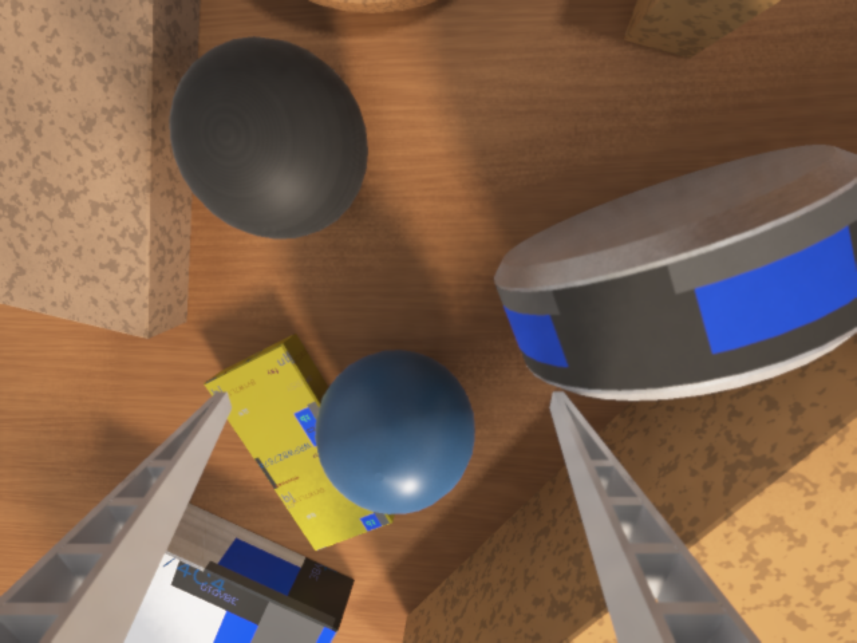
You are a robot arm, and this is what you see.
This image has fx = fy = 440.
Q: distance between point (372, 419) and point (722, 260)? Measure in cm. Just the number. 10
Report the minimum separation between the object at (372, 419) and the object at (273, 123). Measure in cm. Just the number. 5
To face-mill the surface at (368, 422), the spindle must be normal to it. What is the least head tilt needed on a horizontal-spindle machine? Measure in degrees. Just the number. 54
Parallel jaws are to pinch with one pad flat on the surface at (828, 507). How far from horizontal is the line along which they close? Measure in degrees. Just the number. 90
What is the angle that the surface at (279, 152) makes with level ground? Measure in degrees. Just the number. 24
